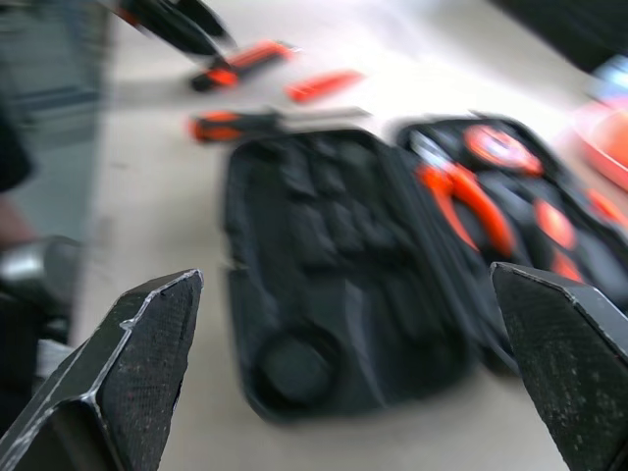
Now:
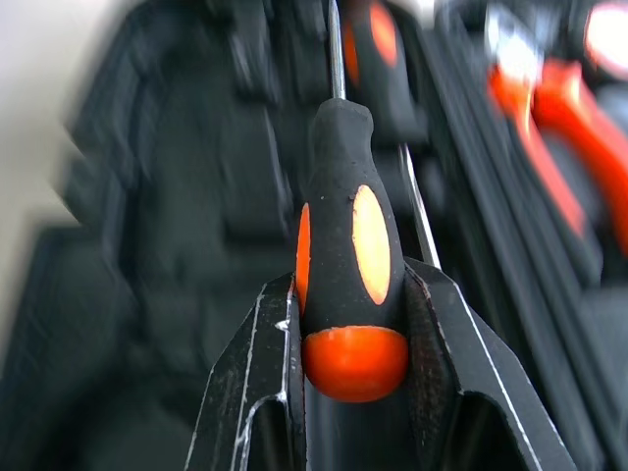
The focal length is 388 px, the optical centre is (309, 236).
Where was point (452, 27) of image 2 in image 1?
[398, 148]
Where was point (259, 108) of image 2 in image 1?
[304, 202]
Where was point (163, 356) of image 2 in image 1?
[289, 323]
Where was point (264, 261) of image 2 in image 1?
[324, 278]
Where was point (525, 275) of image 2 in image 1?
[444, 268]
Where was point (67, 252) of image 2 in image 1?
[236, 282]
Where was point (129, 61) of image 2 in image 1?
[233, 185]
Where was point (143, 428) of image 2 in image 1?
[288, 351]
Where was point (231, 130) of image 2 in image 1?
[292, 215]
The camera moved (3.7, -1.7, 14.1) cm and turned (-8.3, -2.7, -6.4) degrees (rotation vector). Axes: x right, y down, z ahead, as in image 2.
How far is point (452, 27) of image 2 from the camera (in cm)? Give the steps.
In image 1: (398, 148)
Lens distortion: small
Corrected for the turn = (398, 148) rotated by (8.3, 2.7, 6.4) degrees = (435, 97)
Shift in y = 97 - 27 = 70 px
Pixels from centre = 97 - 236 = -139 px
Depth = (focal length * move down - pixels from centre * move ahead) / shift = (388 * (-1.7) - (-139) * 14.1) / 70 = (-659.6 - (-1959.9)) / 70 = 1300.3 / 70 = 18.6 cm
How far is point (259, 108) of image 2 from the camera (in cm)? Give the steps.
In image 1: (304, 202)
Lens distortion: small
Corrected for the turn = (304, 202) rotated by (8.3, 2.7, 6.4) degrees = (329, 145)
Shift in x = 329 - 259 = 70 px
Pixels from centre = 329 - 309 = 20 px
Depth = (focal length * move right - pixels from centre * move ahead) / shift = (388 * 3.7 - 20 * 14.1) / 70 = (1435.6 - 282) / 70 = 1153.6 / 70 = 16.5 cm
